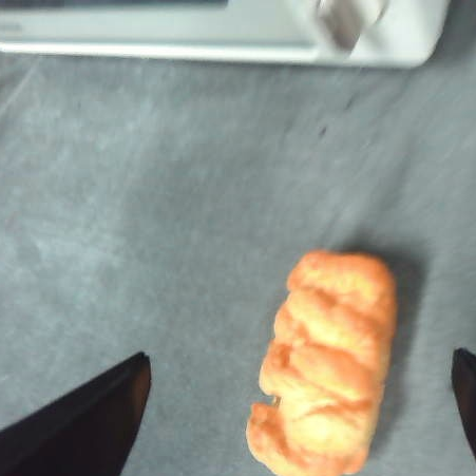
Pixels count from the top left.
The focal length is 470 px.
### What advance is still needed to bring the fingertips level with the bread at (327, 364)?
about 7.0 centimeters

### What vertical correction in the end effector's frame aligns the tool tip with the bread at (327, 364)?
down by 4.8 centimeters

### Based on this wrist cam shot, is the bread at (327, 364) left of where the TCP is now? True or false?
false

